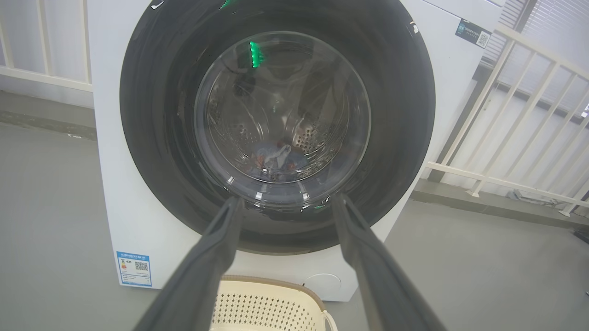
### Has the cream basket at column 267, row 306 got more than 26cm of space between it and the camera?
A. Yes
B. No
A.

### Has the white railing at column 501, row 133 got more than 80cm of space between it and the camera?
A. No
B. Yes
B.

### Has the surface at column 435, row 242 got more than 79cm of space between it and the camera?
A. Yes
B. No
A.

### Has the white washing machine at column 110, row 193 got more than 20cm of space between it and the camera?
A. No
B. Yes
B.

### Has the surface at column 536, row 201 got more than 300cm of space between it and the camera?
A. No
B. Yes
A.

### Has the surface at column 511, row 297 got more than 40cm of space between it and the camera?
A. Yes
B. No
A.

